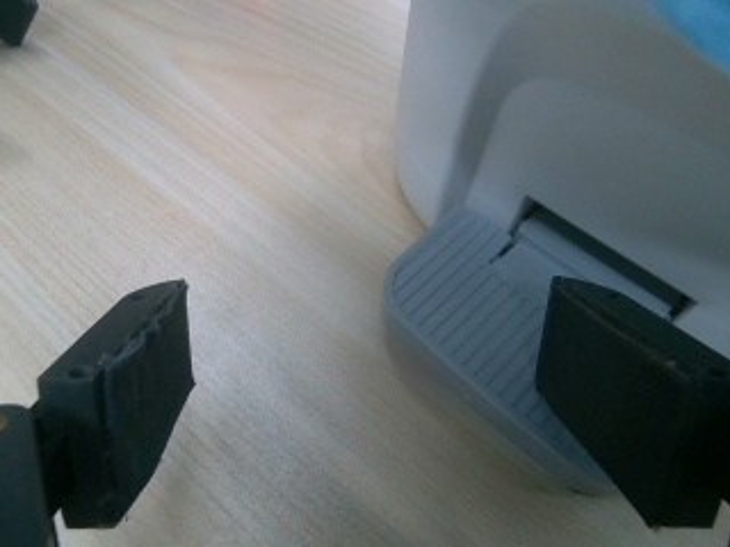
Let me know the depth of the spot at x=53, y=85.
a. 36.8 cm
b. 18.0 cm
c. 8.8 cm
b
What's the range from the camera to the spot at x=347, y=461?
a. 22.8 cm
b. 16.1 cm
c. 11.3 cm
c
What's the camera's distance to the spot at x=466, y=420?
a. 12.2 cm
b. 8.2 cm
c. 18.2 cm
a
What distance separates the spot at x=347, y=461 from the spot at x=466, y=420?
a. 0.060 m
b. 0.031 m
b
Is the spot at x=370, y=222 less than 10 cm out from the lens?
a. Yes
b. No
b
